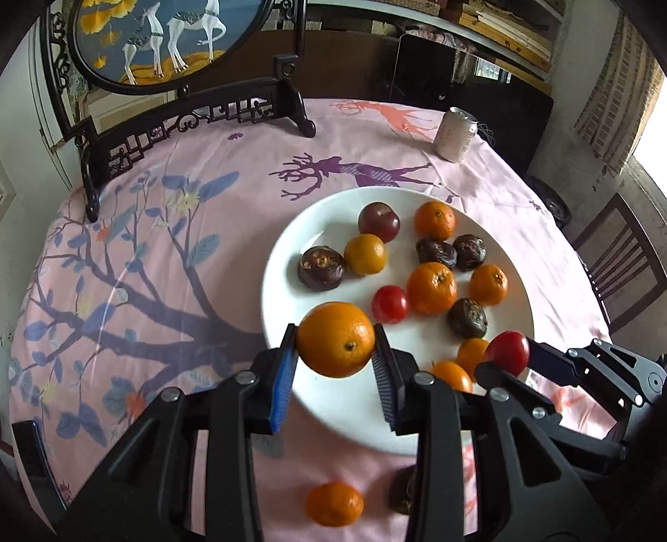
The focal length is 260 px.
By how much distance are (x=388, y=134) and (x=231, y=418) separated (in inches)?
18.70

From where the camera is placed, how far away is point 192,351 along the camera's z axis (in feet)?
0.589

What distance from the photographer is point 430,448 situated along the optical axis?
4.9 centimetres

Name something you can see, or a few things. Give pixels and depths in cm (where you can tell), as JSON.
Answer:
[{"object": "white plate", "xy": [292, 259], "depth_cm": 21.5}, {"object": "mandarin", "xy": [334, 503]}, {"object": "pink printed cloth", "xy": [167, 234], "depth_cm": 24.2}, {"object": "dark fruit", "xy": [402, 490]}]

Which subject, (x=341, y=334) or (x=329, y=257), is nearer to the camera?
(x=341, y=334)

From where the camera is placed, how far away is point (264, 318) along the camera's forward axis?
16.9 cm

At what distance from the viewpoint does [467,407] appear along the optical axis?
67 mm

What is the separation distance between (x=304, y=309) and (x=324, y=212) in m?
0.095

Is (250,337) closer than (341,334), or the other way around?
(341,334)

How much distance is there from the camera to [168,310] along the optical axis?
0.196 metres

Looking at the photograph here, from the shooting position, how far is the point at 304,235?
22.8cm

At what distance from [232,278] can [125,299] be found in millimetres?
123

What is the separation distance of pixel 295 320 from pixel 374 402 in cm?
8.8

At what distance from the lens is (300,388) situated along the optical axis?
147mm

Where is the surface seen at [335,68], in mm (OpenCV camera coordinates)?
(9, -788, 808)

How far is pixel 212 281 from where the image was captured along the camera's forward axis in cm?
21.7

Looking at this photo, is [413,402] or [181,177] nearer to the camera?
[413,402]

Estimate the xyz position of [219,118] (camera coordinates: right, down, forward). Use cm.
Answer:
(-18.5, -23.9, 33.9)
